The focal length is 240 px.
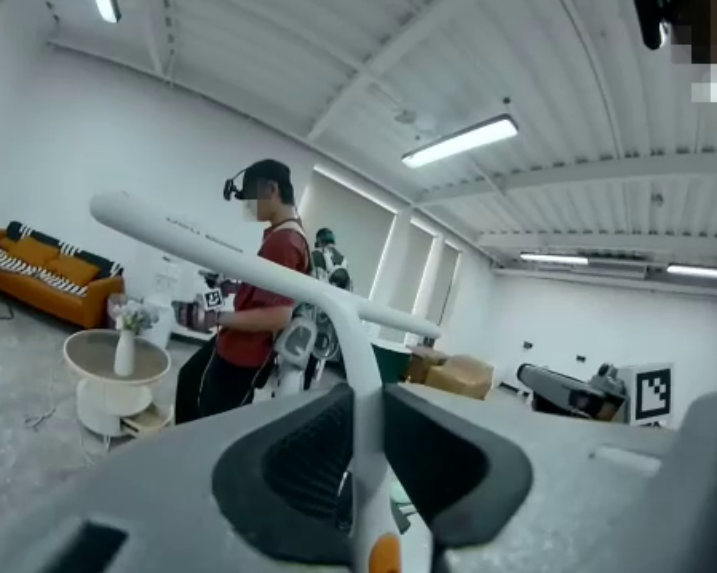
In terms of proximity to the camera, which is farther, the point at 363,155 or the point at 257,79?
the point at 363,155

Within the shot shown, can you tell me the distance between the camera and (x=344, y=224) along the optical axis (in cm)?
342.8

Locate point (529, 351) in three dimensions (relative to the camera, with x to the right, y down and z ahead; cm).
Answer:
(361.7, 146.0, 443.1)

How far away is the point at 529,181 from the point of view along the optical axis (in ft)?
6.940

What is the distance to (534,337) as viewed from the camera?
4410 millimetres

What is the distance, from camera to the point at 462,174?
2683 millimetres

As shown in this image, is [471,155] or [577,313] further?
[577,313]

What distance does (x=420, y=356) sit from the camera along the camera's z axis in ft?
11.393

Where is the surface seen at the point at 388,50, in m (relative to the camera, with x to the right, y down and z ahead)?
(0.189, -1.550, 1.154)

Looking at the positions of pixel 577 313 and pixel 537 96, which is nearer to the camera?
pixel 537 96

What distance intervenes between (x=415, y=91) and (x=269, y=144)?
1.859m

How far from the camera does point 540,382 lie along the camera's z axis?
234 millimetres

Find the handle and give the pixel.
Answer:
(363, 414)

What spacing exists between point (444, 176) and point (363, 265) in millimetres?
1773

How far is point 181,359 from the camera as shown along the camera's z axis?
208.2 cm

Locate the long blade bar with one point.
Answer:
(238,264)

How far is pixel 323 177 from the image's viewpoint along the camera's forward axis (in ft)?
10.243

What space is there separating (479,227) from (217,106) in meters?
4.555

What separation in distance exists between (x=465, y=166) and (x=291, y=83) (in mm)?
2137
